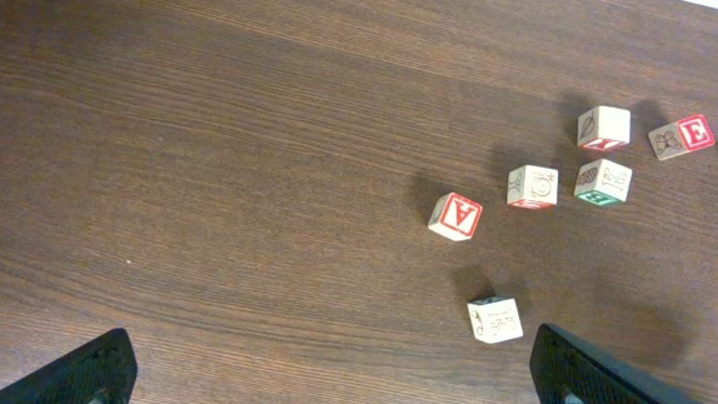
how far till the fingertips are even with the red-faced cube located at x=683, y=136
A: 88.1 cm B: 16.7 cm C: 50.6 cm D: 29.0 cm
D
Do I correct left or right to get aligned with the red-faced cube located at x=683, y=136?
A: right B: left
A
